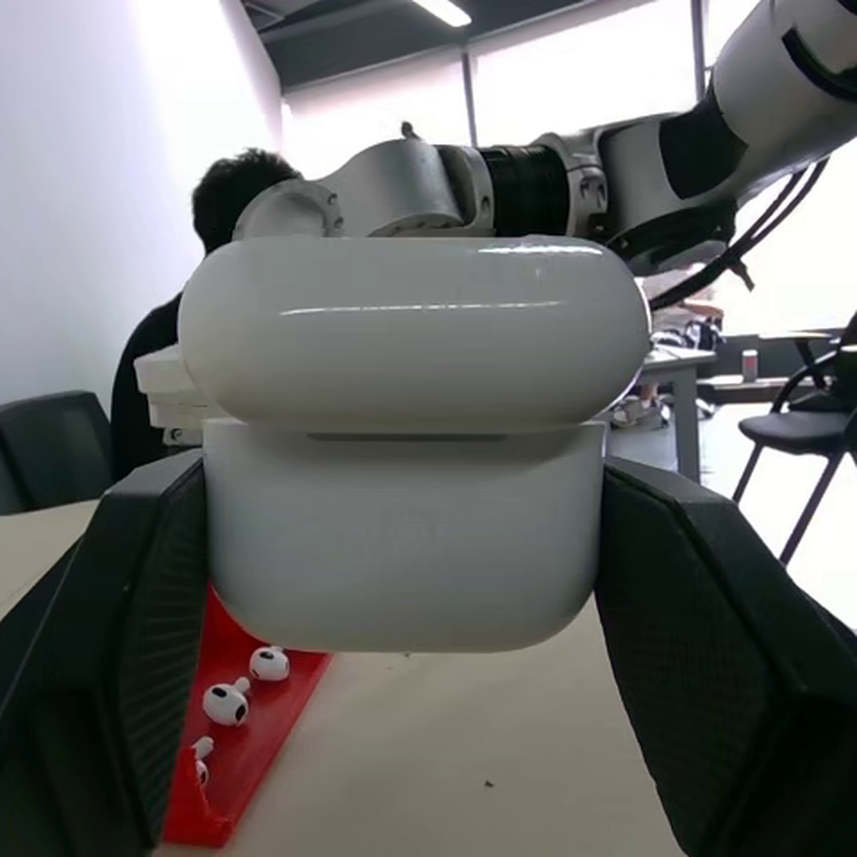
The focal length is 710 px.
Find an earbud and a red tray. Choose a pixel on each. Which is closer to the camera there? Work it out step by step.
Earbud: at (225, 704), depth ≈ 29.3 cm
Red tray: at (204, 813), depth ≈ 23.6 cm
Compare the depths: 23.6 < 29.3
Answer: red tray
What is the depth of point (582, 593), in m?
0.088
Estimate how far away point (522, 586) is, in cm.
8.3
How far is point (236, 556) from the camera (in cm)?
8.8
